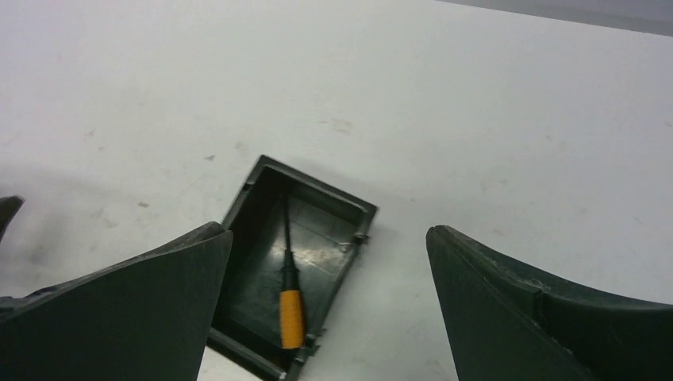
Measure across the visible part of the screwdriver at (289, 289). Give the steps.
Real span ≈ 15.4 cm
Endpoints: (283, 197), (293, 348)
Apparent span = √((293 - 283)² + (348 - 197)²) = 151 px
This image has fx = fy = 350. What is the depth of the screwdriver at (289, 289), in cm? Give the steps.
Distance = focal length · real span / apparent span = 350 · 15.4 / 151 = 35.7 cm
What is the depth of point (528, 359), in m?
0.07
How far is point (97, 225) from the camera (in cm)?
39.0
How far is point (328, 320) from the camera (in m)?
0.35
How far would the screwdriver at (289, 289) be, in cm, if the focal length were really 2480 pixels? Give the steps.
Distance = focal length · real span / apparent span = 2480 · 15.4 / 151 = 252.9 cm
